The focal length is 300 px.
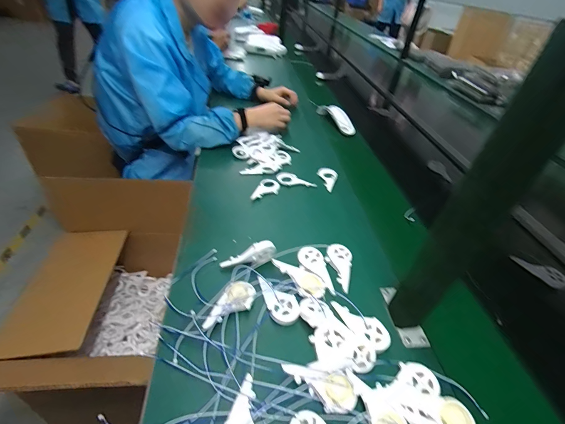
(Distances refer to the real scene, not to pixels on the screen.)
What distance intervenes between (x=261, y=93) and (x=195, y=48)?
0.27 m

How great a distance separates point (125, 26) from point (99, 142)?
2.236ft

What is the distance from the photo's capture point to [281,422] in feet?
1.13

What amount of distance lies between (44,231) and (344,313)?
1594mm

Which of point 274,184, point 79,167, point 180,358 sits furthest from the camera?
point 79,167

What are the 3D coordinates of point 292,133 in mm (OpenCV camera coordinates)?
(33, -252, 959)

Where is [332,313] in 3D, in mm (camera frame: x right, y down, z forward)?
(75, 152, 449)

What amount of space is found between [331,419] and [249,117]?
77.0cm

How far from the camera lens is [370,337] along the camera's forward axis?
0.42 meters

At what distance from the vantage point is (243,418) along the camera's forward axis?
32.7 cm

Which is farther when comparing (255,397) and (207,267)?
(207,267)

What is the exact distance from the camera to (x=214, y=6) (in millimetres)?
932

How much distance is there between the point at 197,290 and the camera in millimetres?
465

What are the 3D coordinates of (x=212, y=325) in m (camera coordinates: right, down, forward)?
(-0.096, 0.156, 0.410)

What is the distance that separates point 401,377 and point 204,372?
0.25m

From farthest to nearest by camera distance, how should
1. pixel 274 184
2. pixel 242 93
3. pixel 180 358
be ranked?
pixel 242 93, pixel 274 184, pixel 180 358

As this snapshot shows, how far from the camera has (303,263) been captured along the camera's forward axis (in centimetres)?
52.1

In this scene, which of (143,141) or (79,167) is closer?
(143,141)

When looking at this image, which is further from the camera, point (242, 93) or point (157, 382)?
point (242, 93)

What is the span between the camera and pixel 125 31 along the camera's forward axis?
29.10 inches

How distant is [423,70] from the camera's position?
2.19 meters

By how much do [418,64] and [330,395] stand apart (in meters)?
2.44

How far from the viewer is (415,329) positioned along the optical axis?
1.500ft
